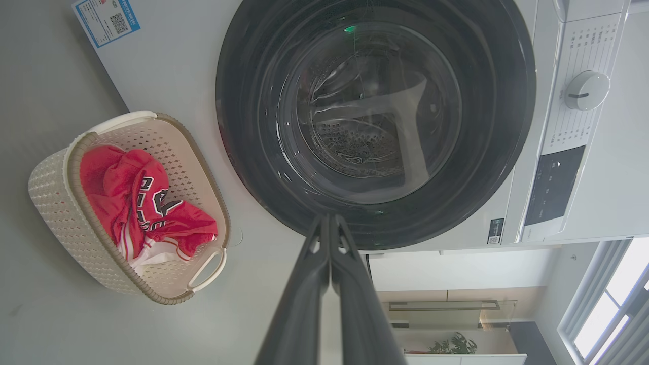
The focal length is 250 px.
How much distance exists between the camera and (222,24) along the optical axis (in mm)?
334

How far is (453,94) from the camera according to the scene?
36.2 centimetres

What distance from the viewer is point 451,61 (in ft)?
1.113

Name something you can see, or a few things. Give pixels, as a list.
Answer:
- door (375,122)
- basket (61,203)

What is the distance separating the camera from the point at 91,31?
352 mm
